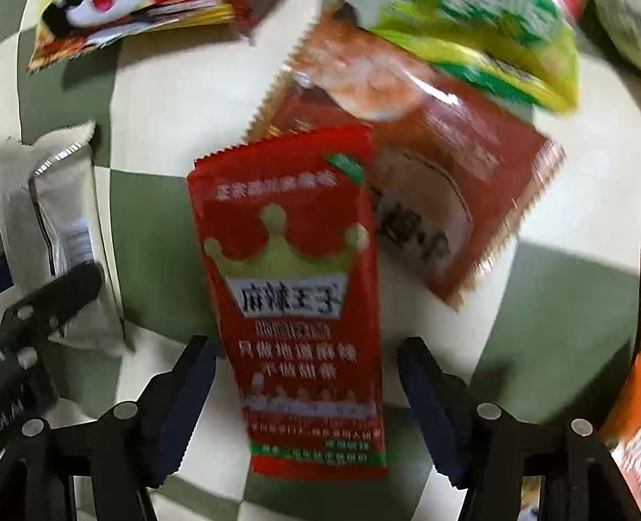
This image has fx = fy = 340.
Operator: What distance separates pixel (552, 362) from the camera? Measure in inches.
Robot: 4.7 inches
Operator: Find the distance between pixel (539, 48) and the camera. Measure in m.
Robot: 0.084 meters
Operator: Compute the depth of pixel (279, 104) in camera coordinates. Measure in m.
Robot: 0.114 meters
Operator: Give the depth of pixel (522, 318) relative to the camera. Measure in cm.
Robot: 11.9 centimeters
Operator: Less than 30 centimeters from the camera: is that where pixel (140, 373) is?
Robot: Yes
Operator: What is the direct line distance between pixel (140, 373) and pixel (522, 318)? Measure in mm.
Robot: 176 millimeters
